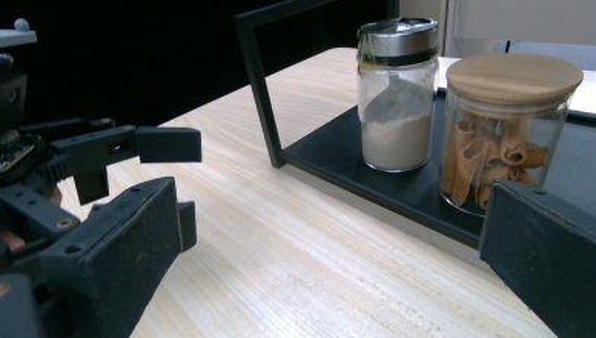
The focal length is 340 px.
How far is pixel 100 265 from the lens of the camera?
0.061m

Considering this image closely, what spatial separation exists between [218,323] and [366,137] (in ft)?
0.606

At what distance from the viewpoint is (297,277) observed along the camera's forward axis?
0.224 m

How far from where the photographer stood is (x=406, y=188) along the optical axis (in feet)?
0.892

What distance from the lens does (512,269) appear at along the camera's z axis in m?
0.083

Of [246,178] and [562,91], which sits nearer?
[562,91]

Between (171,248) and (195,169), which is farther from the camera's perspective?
(195,169)

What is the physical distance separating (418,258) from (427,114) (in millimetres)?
116

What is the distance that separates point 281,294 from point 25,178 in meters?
0.162

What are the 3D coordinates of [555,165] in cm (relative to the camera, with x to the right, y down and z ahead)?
(20.9, -0.3, 27.0)

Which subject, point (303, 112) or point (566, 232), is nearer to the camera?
point (566, 232)

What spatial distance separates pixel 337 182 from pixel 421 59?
11.8 cm

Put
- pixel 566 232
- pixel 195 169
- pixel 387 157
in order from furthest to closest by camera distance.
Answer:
pixel 195 169 → pixel 387 157 → pixel 566 232

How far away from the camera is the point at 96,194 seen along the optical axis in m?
0.238

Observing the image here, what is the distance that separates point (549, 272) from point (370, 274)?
5.99 inches

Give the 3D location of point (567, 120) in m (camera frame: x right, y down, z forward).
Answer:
(0.262, -0.047, 0.322)

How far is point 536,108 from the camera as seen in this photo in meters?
0.188

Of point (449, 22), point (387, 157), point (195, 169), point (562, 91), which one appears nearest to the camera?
point (562, 91)

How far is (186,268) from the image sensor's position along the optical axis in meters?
0.244

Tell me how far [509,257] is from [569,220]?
19 mm

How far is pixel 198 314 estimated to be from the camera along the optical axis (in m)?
0.210

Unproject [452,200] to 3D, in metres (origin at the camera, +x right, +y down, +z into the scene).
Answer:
(0.113, 0.023, 0.245)

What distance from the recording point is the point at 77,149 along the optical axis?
21.5 cm
